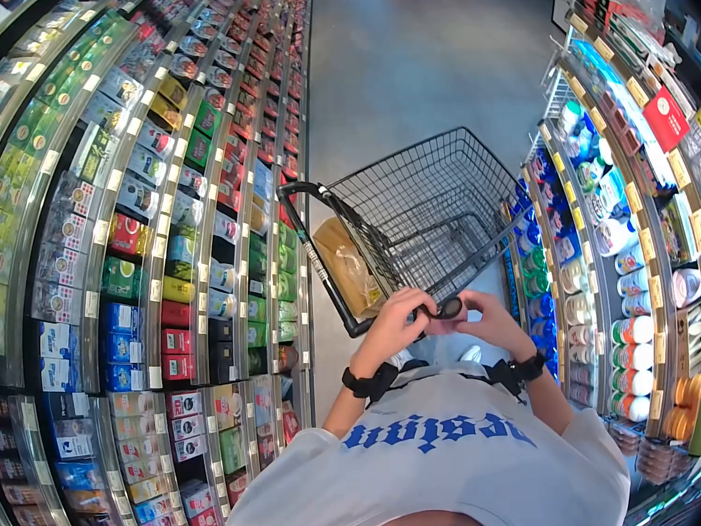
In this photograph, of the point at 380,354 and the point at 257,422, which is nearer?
the point at 380,354

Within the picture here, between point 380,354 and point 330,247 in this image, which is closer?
point 380,354

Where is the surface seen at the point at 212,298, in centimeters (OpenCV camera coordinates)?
(-50.9, 13.0, 96.5)

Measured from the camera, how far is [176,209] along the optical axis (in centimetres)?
85.1

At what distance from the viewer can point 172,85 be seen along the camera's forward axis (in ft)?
2.582

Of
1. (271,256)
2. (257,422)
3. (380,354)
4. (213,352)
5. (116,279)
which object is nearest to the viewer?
(380,354)

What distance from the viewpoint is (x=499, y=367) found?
42.3 cm

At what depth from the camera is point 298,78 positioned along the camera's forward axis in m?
2.014

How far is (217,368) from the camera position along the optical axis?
92.8 centimetres

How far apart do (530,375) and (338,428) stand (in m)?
0.325

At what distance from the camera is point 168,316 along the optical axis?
74.5 cm

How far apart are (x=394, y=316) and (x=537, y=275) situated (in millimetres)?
954

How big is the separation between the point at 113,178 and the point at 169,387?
2.111 ft

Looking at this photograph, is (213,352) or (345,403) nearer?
(345,403)

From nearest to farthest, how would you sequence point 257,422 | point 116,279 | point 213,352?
point 116,279, point 213,352, point 257,422

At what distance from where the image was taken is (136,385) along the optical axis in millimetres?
578

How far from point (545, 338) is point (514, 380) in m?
0.828

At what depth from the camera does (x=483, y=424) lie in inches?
11.50

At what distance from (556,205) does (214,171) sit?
1341 millimetres

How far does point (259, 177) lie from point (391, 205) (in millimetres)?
799

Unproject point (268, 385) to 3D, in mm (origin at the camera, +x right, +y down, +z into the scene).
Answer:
(-384, 579, 1224)

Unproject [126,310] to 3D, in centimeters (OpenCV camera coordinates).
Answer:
(-60.7, 12.9, 59.6)

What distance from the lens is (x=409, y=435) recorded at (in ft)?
1.009
